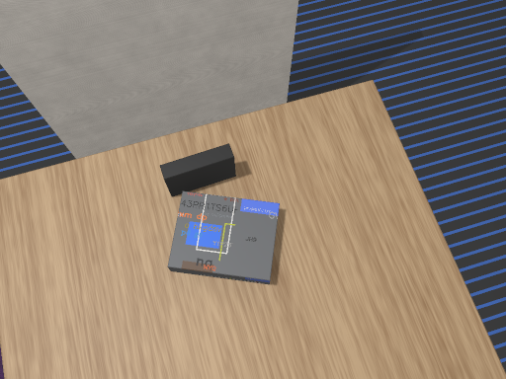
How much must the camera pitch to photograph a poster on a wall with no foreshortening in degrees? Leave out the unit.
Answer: 69
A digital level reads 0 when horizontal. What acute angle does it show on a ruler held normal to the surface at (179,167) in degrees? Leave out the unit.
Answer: 90
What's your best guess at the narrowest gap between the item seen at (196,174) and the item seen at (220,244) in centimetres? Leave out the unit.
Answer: 0.7
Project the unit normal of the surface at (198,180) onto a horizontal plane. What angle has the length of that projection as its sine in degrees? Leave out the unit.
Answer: 90
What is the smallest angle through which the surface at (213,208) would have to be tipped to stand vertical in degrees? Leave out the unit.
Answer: 90
